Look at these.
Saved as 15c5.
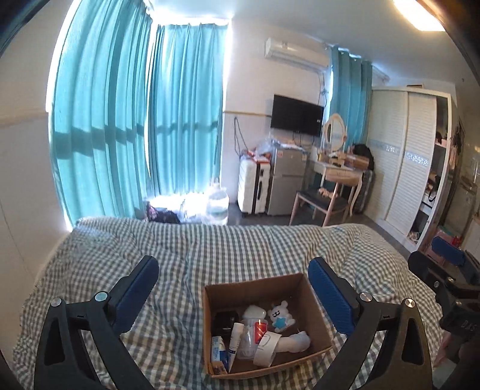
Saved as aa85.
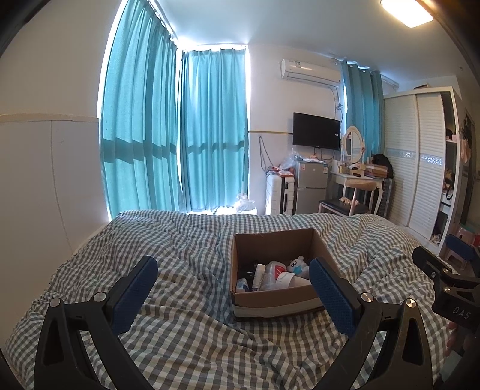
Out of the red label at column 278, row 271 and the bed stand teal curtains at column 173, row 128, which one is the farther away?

The bed stand teal curtains

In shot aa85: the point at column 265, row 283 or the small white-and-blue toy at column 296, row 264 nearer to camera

The point at column 265, row 283

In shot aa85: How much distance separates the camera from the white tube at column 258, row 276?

1.3 ft

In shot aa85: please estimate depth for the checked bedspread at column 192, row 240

2.0 ft

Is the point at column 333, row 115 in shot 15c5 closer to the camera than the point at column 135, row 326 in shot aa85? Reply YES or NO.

NO

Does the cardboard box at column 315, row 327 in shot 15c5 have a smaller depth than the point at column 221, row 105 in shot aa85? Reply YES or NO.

YES

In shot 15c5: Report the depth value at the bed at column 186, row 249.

1.9 ft

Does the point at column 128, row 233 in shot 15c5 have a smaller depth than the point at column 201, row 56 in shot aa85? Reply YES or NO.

YES

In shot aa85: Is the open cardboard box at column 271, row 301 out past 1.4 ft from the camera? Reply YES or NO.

NO

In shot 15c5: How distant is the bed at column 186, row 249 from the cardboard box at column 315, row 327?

1.5 ft

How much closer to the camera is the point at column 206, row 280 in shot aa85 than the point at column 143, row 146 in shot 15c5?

4.9 ft

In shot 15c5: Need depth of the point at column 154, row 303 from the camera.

1.2 ft

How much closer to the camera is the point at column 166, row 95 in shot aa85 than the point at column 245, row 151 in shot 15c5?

1.7 ft

